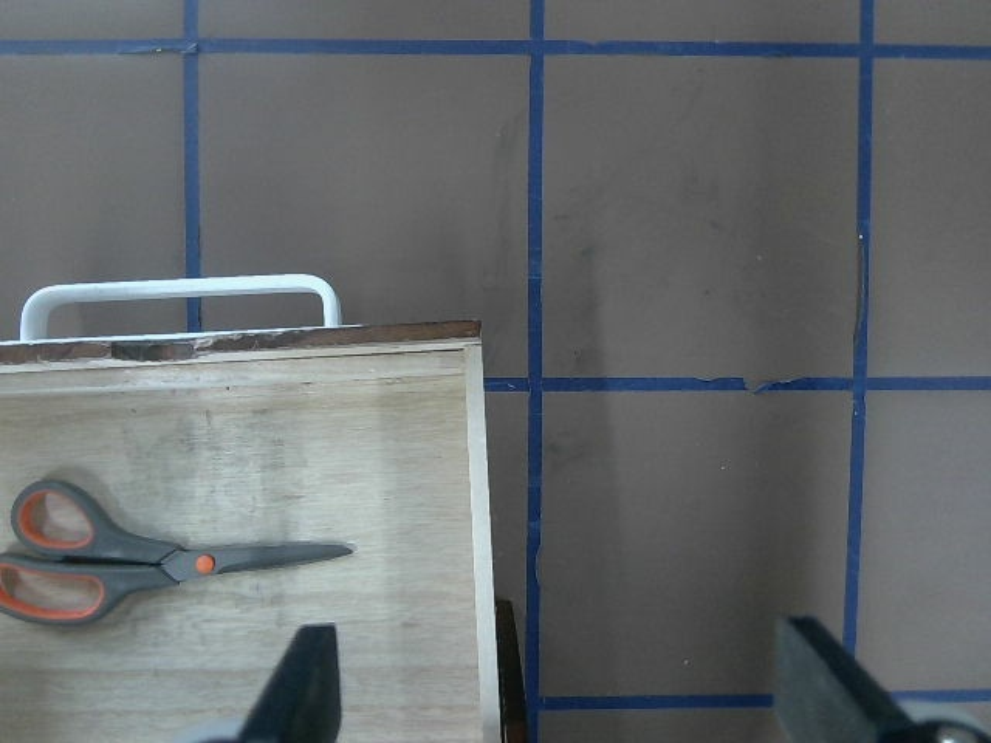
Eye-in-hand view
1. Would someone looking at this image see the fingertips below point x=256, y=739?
no
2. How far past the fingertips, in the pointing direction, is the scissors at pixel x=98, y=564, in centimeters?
22.5
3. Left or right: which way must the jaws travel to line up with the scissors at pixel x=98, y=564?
left
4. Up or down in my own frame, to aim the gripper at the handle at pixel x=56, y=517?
down
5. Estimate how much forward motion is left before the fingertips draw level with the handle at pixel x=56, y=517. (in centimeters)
23.1
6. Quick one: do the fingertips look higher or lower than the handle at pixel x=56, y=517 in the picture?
lower
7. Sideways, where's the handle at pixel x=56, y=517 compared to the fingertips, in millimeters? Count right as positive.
-259
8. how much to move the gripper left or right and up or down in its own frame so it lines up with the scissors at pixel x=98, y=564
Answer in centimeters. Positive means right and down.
-23.4, 7.1
